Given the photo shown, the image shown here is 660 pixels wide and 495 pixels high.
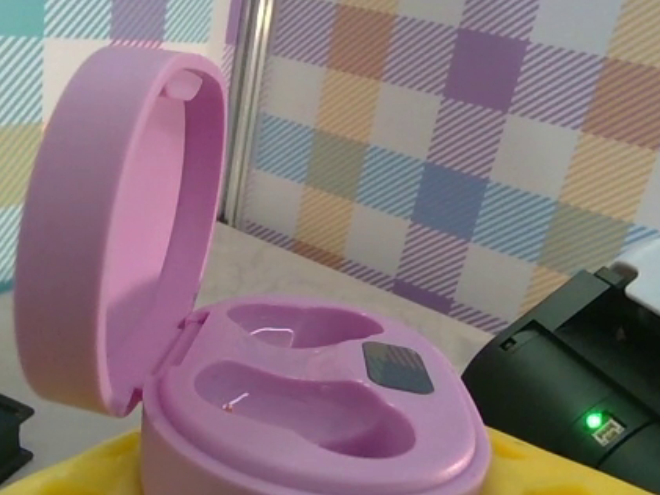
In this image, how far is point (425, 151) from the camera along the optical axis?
83.0 cm

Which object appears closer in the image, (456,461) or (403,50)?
(456,461)

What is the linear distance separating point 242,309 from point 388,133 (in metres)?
0.778

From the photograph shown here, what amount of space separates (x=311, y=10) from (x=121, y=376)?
85.3 cm

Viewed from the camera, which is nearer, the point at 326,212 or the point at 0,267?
the point at 0,267

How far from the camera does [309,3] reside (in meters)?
0.854

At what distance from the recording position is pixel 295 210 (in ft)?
3.117

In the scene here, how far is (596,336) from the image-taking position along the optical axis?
0.182 meters

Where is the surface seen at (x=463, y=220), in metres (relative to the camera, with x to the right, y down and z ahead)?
(0.178, -0.037, 0.830)

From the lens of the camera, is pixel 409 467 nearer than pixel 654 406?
Yes

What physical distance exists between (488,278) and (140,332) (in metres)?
0.781

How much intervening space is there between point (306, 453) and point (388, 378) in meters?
0.023

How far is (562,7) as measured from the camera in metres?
0.711

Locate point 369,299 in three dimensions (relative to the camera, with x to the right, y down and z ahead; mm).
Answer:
(49, 66, 780)

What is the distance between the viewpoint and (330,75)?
867mm

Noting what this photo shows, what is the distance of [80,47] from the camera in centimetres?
65.3

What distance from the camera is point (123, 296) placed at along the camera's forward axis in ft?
0.276

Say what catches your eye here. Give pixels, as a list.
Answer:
- pink charging case [306, 440]
